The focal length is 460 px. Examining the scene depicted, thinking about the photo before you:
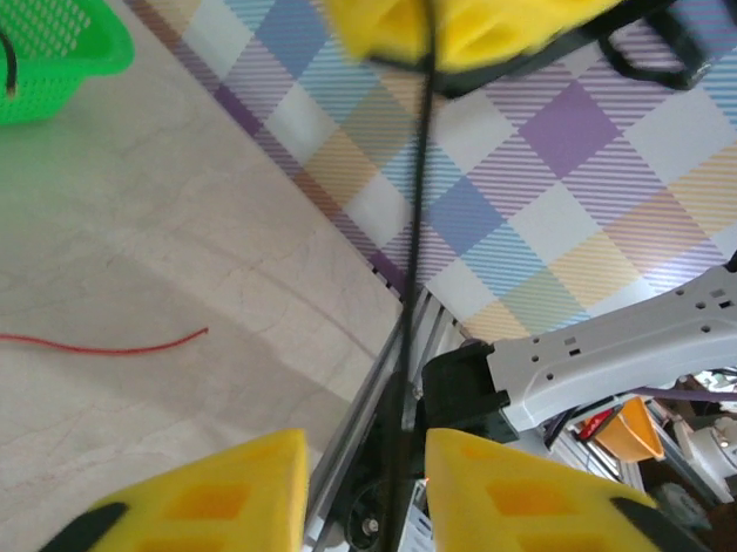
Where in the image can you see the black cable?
(414, 231)

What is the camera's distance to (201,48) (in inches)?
26.82

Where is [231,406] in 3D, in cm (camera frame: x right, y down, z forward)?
(-11.1, 10.6, 37.2)

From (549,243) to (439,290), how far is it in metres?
0.177

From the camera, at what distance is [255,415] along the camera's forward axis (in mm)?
382

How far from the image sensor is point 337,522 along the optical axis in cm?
37.8

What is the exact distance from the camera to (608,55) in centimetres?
50.2

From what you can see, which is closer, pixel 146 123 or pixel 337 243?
pixel 146 123

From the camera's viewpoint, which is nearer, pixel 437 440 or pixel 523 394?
pixel 437 440

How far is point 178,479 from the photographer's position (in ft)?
0.230

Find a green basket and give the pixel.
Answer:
(47,55)

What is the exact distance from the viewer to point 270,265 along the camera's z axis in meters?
0.507

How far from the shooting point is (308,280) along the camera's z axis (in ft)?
1.756

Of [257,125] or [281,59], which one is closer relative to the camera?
[281,59]

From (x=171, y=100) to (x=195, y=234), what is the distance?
210mm

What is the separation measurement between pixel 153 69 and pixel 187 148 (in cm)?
13.2

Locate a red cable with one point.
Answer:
(101, 351)

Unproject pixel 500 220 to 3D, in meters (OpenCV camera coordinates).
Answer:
(0.185, -0.077, 0.647)

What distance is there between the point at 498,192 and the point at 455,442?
590 mm

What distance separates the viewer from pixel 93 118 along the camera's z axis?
17.65 inches
